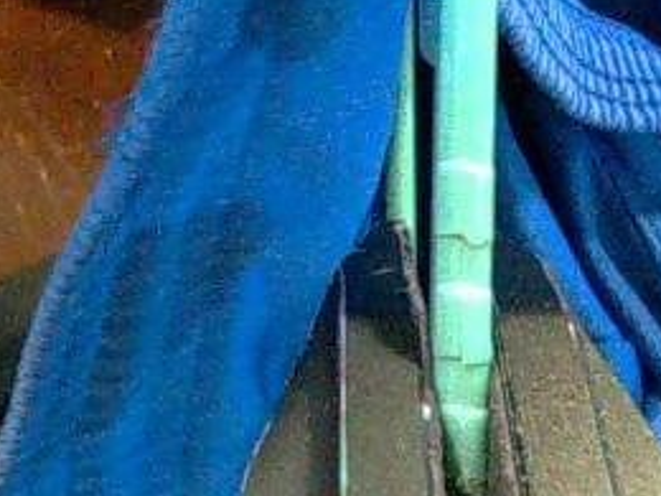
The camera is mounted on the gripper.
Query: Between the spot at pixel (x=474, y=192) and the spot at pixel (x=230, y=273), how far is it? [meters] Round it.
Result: 0.03 meters
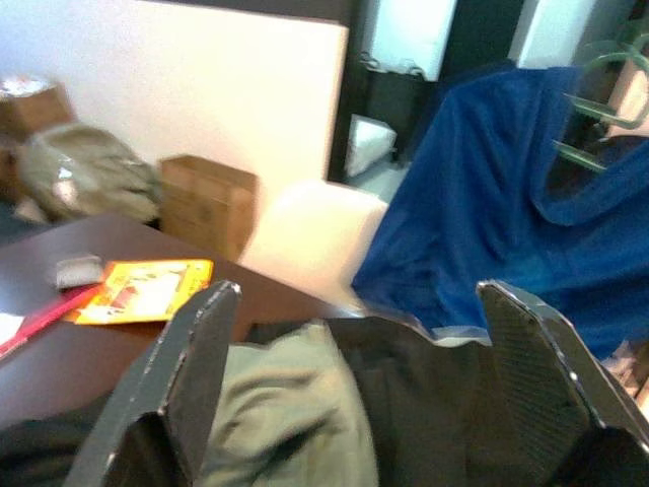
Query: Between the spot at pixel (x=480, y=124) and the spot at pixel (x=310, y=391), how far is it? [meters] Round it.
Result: 0.34 meters
